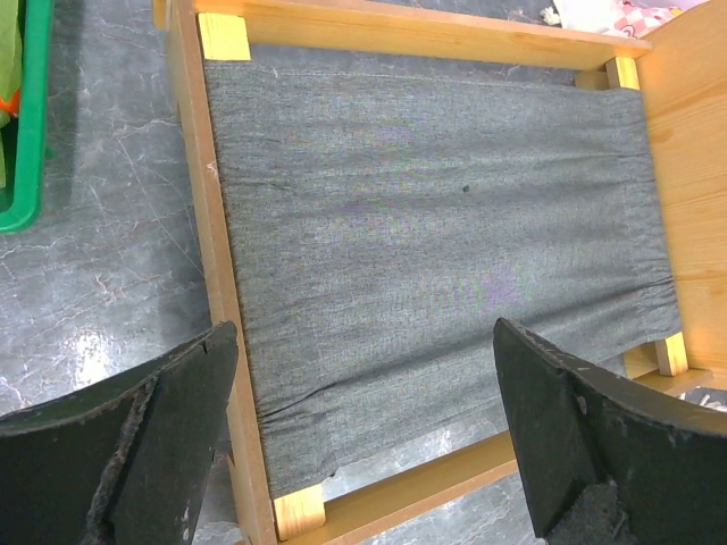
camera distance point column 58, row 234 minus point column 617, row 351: -5.2 inches
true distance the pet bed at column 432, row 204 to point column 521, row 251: 3.9 inches
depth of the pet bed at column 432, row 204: 14.5 inches
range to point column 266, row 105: 12.1 inches
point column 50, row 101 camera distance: 12.6 inches
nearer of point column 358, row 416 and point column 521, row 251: point column 358, row 416
